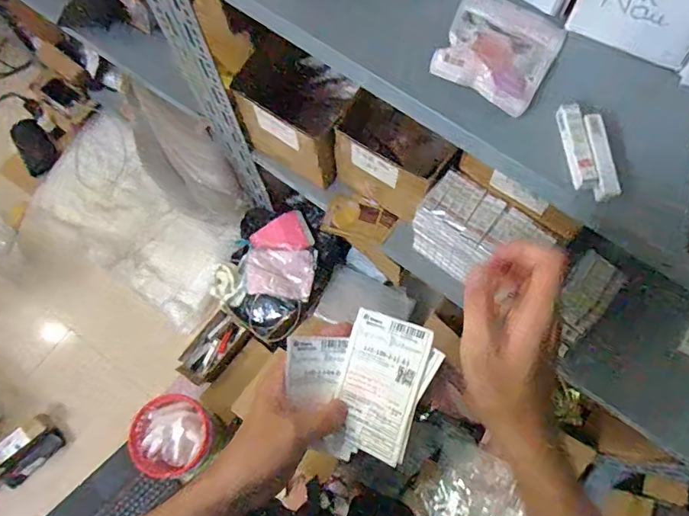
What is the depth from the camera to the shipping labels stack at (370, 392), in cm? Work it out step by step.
Opposite edges: (363, 307), (363, 452)
True size across the line of sight: about 13.0 cm
Size in the image = 452 - 307 = 145 px
Focal length: about 480 px
Distance from the camera = focal length * true size / size in the image = 480 * 13.0 / 145 = 43.0 cm
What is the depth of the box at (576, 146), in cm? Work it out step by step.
Opposite edges: (565, 104), (586, 190)
True size across the line of sight: about 9.4 cm
Size in the image = sqrt((586 - 565)^2 + (190 - 104)^2) = 89 px
Distance from the camera = focal length * true size / size in the image = 480 * 9.4 / 89 = 50.7 cm
